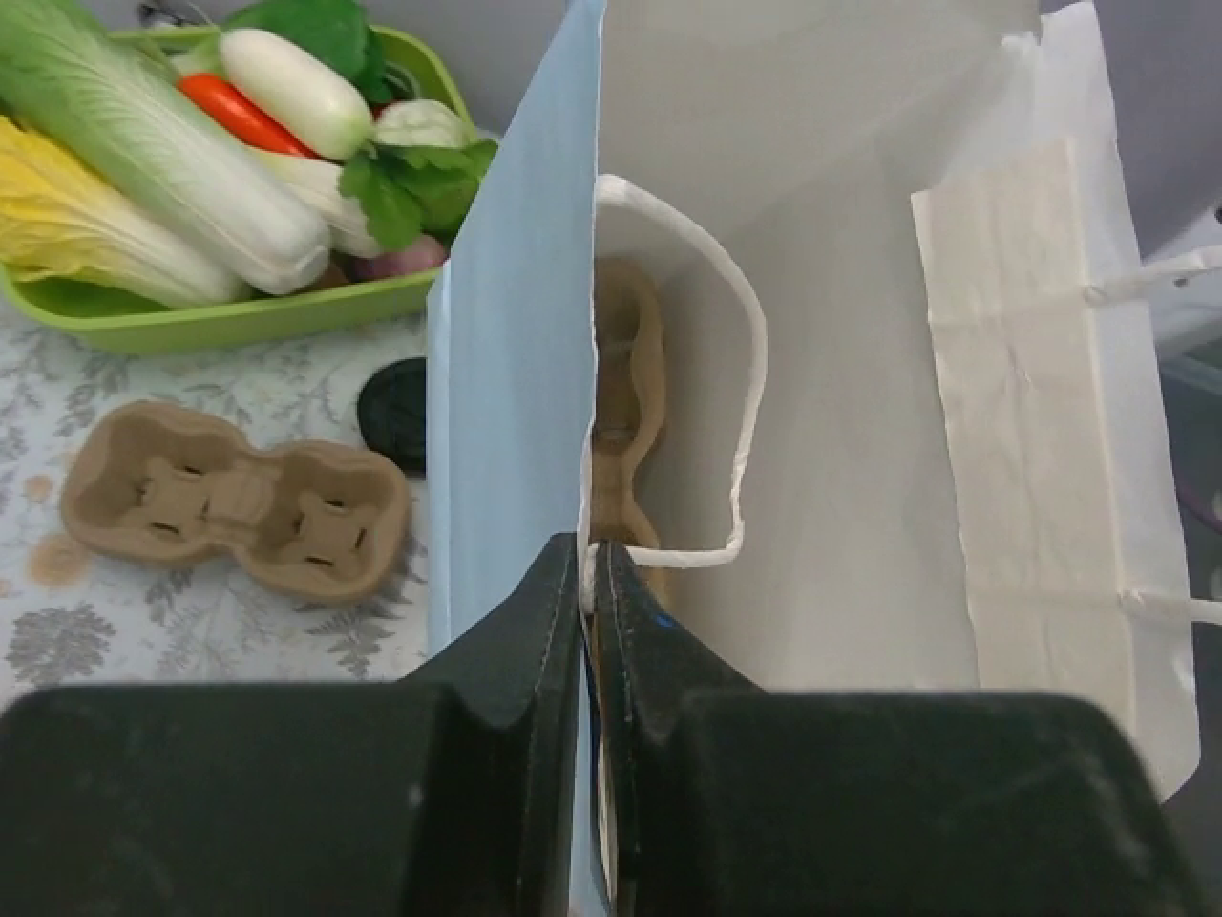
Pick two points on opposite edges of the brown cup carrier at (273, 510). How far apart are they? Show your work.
Real size ≈ 21.5 cm
Endpoints: (75, 464), (401, 540)
Apparent size = √((401 − 75)² + (540 − 464)²) = 335 px
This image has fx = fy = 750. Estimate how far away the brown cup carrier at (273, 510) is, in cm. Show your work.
Distance from the camera = focal length × real size ÷ apparent size = 750 × 21.5 ÷ 335 = 48.1 cm
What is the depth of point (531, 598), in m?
0.107
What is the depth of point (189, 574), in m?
0.528
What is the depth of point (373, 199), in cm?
53.2
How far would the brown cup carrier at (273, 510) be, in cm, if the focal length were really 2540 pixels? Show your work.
Distance from the camera = focal length × real size ÷ apparent size = 2540 × 21.5 ÷ 335 = 163.0 cm
